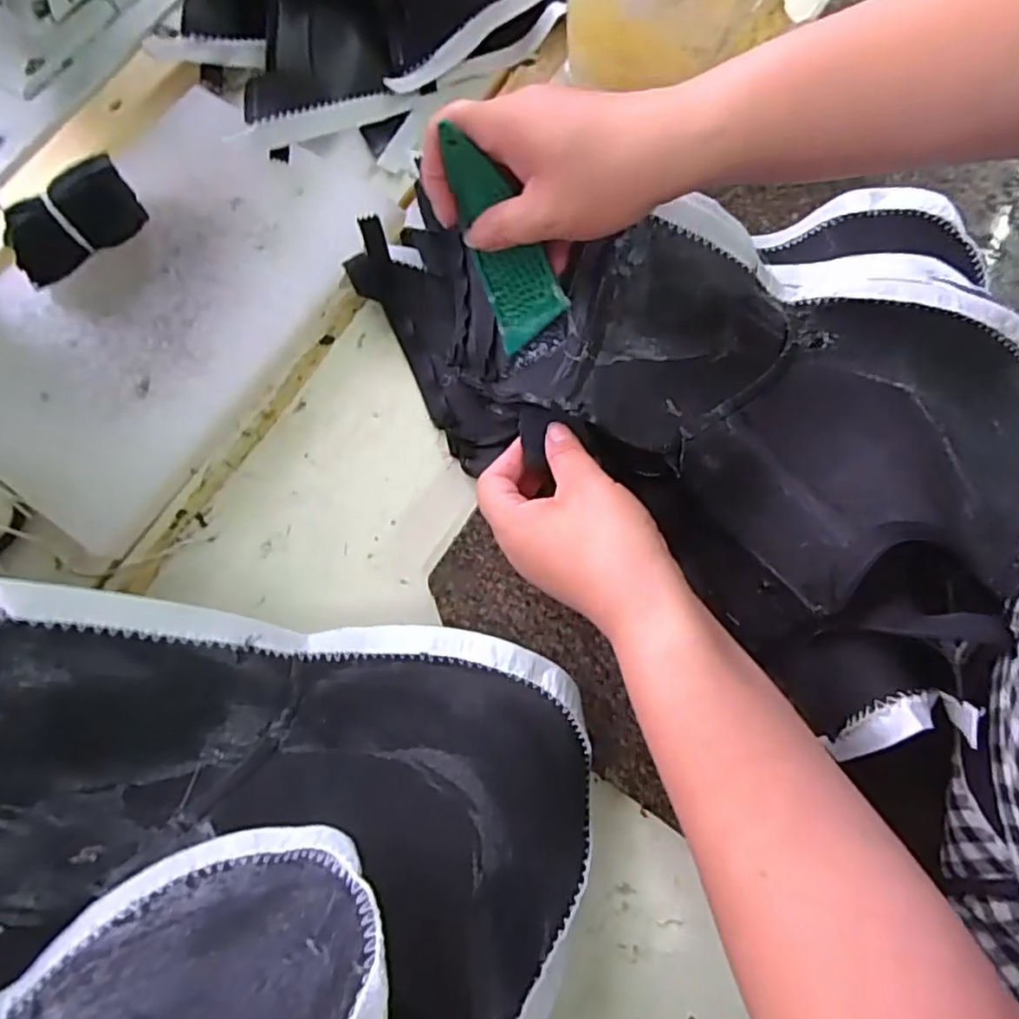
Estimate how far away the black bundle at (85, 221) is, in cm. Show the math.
Opposite edges: (14, 259), (130, 186)
Physical size ≈ 9.0 cm
Apparent size = √((130 - 14)² + (259 - 186)²) = 137 px
Focal length ≈ 630 px
Distance from the camera = focal length · physical size / apparent size = 630 · 9.0 / 137 = 41.4 cm
